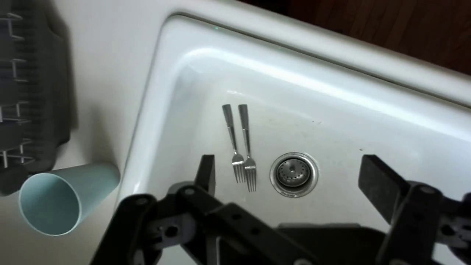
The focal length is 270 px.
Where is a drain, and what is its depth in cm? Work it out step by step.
Pixel: (293, 171)
Edges: (270, 174), (318, 174)
Apparent span = 318 - 270 = 48 px
Real span ≈ 11.5 cm
Depth = focal length × real span / apparent span = 270 × 11.5 / 48 = 64.7 cm
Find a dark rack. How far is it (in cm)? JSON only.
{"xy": [40, 91], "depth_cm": 43.9}
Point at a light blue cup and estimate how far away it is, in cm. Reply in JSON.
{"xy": [94, 180], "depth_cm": 41.0}
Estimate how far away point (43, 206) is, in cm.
39.0
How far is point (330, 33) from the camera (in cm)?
41.6
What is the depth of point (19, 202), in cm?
36.3
